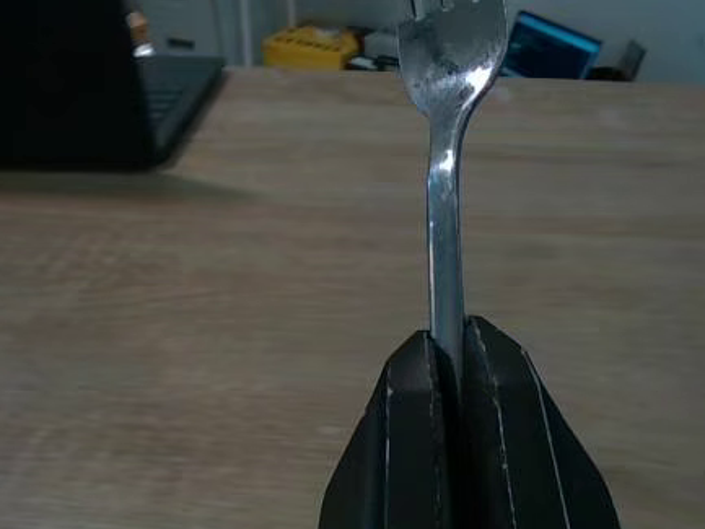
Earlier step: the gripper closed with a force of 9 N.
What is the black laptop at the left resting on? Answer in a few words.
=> The wooden table
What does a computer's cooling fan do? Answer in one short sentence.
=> It moves air through the computer to keep its parts from overheating.
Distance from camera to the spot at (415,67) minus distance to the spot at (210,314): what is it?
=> -18.8 centimeters
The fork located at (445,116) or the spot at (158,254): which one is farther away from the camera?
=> The spot at (158,254)
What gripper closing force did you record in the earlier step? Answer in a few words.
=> 9 N
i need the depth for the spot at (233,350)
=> 29.9 centimeters
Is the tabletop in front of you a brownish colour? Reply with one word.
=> Yes
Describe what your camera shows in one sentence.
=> A black gripper holds a metal fork upright above a wooden table, with a black laptop on the left and a yellow object and a screen in the background.
